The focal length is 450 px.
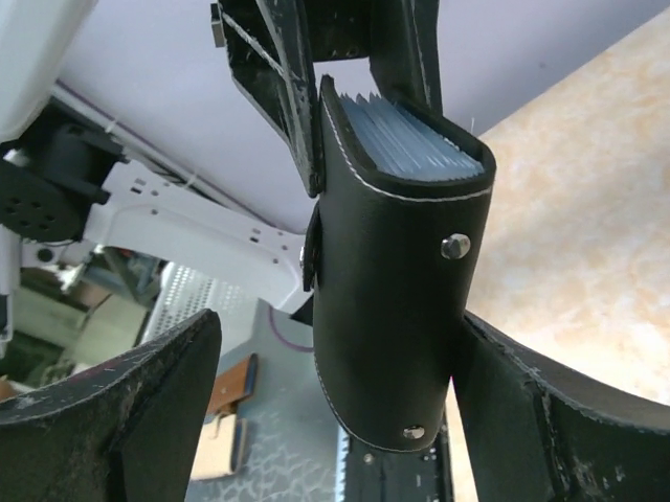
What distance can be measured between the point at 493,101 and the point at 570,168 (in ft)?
0.674

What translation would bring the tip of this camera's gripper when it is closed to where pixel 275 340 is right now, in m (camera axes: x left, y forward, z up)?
(0.093, 0.568, -0.120)

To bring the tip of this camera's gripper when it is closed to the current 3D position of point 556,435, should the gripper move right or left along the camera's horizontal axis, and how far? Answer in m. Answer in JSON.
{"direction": "right", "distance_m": 0.037}

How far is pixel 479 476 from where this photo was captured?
0.112m

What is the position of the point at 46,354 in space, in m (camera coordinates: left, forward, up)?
(2.915, 4.598, -1.043)

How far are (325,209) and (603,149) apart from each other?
42.8 centimetres

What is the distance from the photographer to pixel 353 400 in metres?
0.130

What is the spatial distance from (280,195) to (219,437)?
15.58 inches

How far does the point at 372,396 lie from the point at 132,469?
0.204 feet

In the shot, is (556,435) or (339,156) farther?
(339,156)

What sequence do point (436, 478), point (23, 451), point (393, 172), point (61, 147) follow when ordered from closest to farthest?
point (23, 451) → point (393, 172) → point (61, 147) → point (436, 478)

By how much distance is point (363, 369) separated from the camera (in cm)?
12.2

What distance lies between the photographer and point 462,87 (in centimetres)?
61.4

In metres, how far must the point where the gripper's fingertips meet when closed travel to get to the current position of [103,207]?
0.281

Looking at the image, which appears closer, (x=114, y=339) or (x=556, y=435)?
(x=556, y=435)

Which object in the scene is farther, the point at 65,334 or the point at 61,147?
the point at 65,334

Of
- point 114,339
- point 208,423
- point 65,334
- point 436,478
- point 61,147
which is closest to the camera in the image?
point 61,147

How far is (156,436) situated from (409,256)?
6.7cm

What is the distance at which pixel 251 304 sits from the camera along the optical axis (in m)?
0.824

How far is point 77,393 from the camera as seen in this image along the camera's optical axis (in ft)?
0.263

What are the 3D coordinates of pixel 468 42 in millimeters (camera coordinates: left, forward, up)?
(-170, 570, 265)

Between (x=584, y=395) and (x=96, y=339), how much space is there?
504.6 centimetres

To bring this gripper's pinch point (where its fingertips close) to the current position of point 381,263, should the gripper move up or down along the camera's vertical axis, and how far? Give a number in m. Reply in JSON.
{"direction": "up", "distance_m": 0.019}

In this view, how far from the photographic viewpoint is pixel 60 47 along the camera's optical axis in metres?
0.278

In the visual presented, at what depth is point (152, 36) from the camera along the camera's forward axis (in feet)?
1.947

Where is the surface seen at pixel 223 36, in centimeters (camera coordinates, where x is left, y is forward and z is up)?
(4.1, 16.8, 8.0)

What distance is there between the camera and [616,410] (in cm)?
6.8
